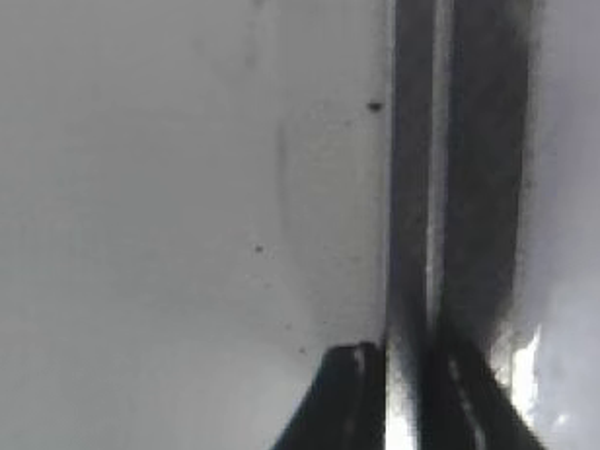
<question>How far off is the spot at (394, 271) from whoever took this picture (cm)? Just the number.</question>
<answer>12.0</answer>
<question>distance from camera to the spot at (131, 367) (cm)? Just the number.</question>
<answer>13.1</answer>
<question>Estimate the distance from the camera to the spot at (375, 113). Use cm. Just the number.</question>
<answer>11.4</answer>
